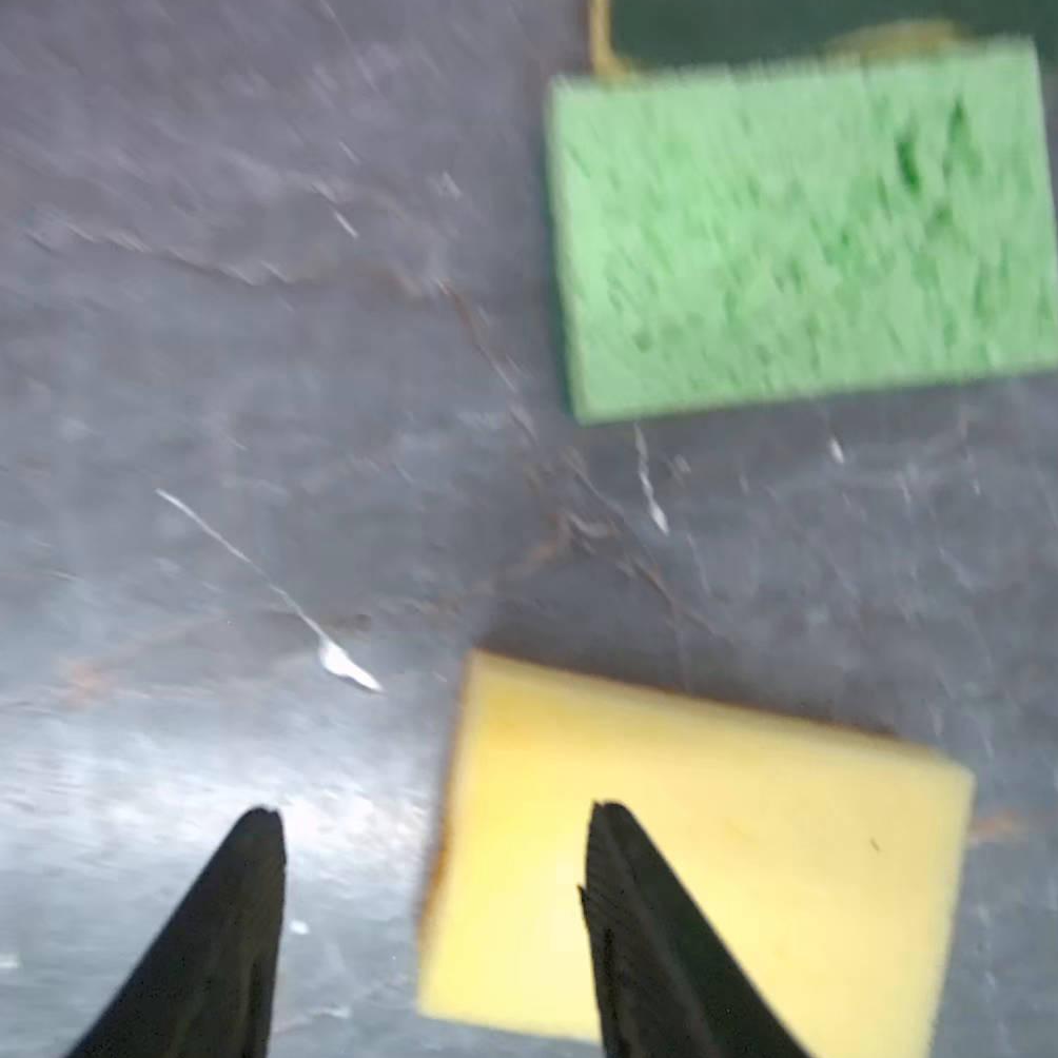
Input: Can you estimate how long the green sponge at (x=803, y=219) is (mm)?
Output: 115 millimeters
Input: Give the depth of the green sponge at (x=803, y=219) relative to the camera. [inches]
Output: 6.4 inches
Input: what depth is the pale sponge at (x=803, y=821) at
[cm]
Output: 15.5 centimeters
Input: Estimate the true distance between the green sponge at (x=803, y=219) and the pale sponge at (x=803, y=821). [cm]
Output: 12.5 centimeters
